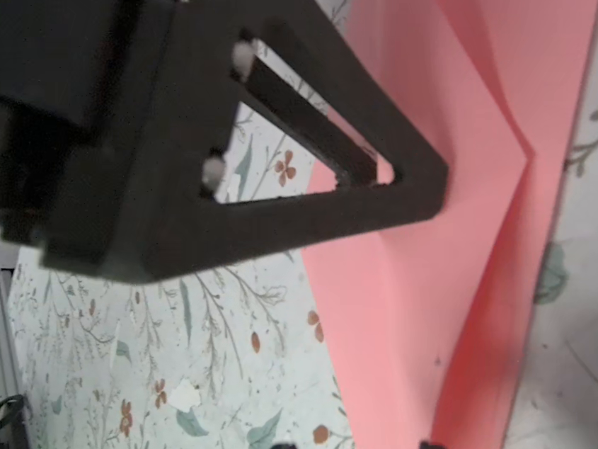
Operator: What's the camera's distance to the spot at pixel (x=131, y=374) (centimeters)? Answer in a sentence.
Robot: The spot at pixel (x=131, y=374) sits about 29.6 cm away.
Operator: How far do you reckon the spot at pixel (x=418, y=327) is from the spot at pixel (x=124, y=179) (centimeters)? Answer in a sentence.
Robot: They're about 9.0 cm apart.
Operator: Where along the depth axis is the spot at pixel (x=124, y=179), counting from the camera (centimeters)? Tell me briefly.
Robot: Roughly 8.0 cm from the viewpoint.
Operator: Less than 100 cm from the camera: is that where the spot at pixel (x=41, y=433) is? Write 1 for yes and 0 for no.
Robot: 1
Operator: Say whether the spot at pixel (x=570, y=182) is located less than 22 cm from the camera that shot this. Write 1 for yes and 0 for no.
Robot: 1
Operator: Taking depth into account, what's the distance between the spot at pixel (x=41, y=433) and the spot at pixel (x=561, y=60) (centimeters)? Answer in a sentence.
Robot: I'd say 45.1 cm.
